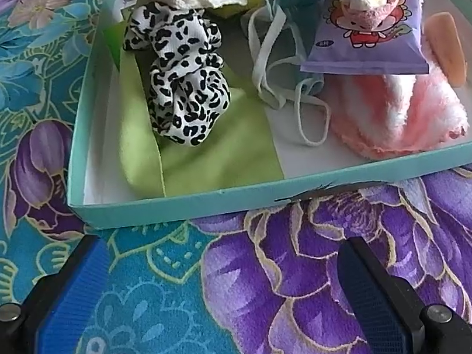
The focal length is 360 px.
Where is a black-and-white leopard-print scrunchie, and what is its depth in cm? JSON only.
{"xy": [181, 75], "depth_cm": 17.6}
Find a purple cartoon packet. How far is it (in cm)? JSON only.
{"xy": [368, 37], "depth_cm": 16.3}
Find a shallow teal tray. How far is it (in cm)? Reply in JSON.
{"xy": [306, 189], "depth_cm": 16.8}
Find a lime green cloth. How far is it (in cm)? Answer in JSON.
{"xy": [213, 156], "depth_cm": 20.2}
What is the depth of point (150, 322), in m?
0.151
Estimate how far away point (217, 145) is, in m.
0.206
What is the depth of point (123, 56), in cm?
20.0
